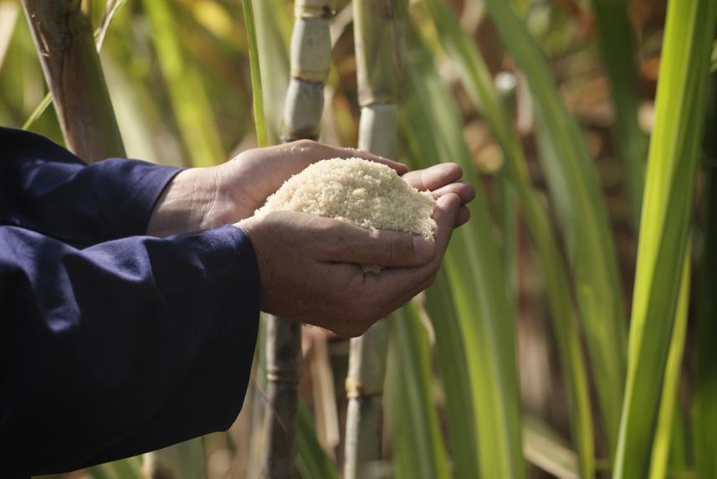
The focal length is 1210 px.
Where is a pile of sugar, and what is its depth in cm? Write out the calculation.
Location: (357, 197)
Opposite edges: (282, 185), (432, 208)
Span in the image = √((432 − 282)² + (208 − 185)²) = 152 px
Physical span ≈ 9.0 cm
Depth = focal length × physical span ÷ span in the image = 1210 × 9.0 ÷ 152 = 71.6 cm
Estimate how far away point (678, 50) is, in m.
0.784
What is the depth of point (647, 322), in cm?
79.2
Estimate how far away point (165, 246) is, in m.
0.639
